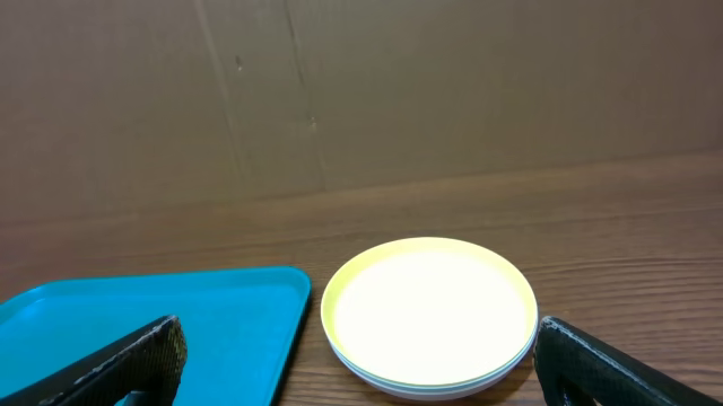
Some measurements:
Question: Looking at this frame, should the TCP go left to align with the yellow plate seen at (430, 306)?
Answer: no

Question: Please say if the blue plate seen at (240, 306) is on the left or right of the tool.
Answer: left

Question: How far must the end effector move forward until its tips are level with the yellow plate seen at (430, 306)?
Answer: ~19.5 centimeters

